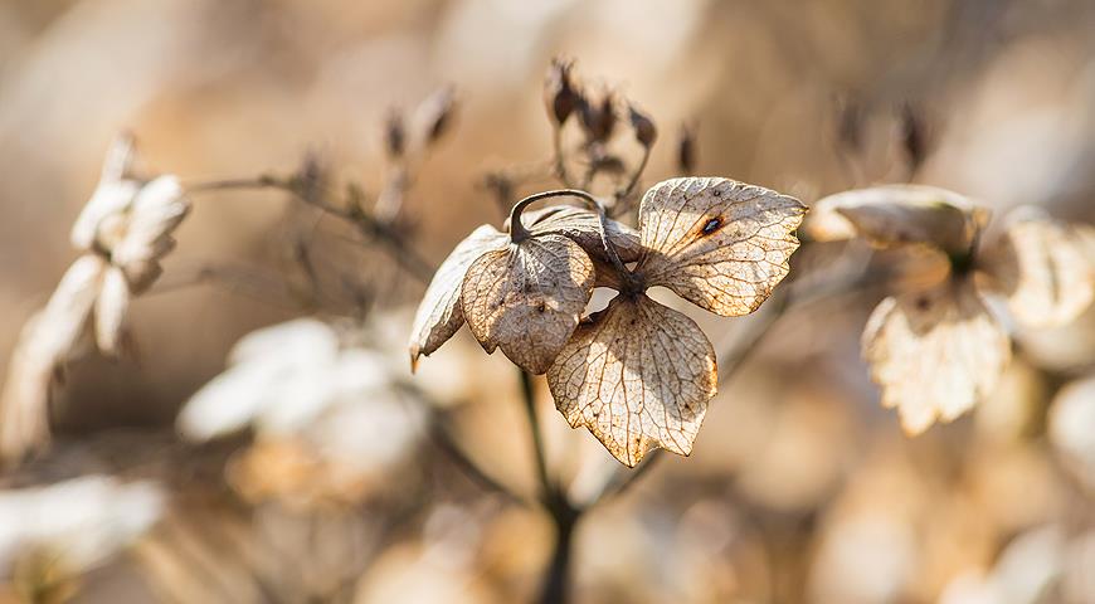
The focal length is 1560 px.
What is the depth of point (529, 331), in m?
0.108
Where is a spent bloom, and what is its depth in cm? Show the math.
Location: (637, 332)
Opposite edges: (410, 351), (796, 246)
Size in pixels = √((796 - 410)² + (351 - 246)²) = 400 px
Physical size ≈ 2.8 cm
Depth = focal length · physical size / size in pixels = 1560 · 2.8 / 400 = 10.9 cm
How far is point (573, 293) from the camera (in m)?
0.109
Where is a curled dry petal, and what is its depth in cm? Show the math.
Location: (899, 217)
Opposite edges: (811, 214), (986, 219)
Size in pixels = √((986 - 811)² + (219 - 214)²) = 175 px
Physical size ≈ 1.5 cm
Depth = focal length · physical size / size in pixels = 1560 · 1.5 / 175 = 13.4 cm
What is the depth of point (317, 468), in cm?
20.0
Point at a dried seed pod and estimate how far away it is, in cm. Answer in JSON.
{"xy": [560, 91], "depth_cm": 13.1}
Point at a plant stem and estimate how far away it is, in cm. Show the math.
Location: (536, 436)
Opposite edges: (522, 369), (548, 500)
Size in pixels = √((548 - 522)² + (500 - 369)²) = 134 px
Physical size ≈ 1.2 cm
Depth = focal length · physical size / size in pixels = 1560 · 1.2 / 134 = 14.0 cm
